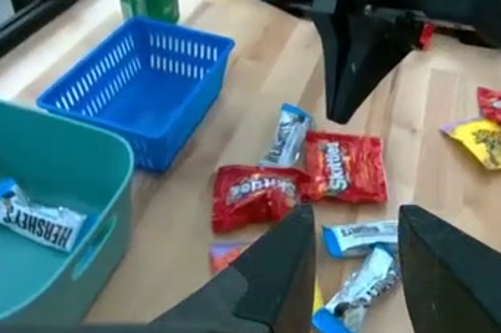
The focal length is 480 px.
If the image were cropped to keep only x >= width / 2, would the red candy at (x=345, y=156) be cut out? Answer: no
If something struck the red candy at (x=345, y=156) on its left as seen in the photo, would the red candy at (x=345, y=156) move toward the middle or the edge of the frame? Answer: the edge
